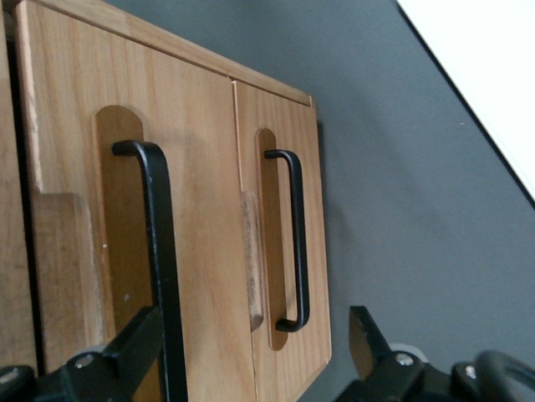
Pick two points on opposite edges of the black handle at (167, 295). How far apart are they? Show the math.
True size ≈ 12.7 cm
Edges: (136, 141), (186, 383)
Size in the image = √((186 - 136)² + (383 - 141)²) = 247 px
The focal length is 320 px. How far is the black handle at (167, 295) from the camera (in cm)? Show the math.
Depth = focal length · true size / size in the image = 320 · 12.7 / 247 = 16.5 cm
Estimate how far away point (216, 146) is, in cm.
24.2
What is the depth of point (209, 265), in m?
0.229
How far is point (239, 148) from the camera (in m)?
0.264
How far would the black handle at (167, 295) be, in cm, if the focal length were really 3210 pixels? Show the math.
Depth = focal length · true size / size in the image = 3210 · 12.7 / 247 = 165.0 cm
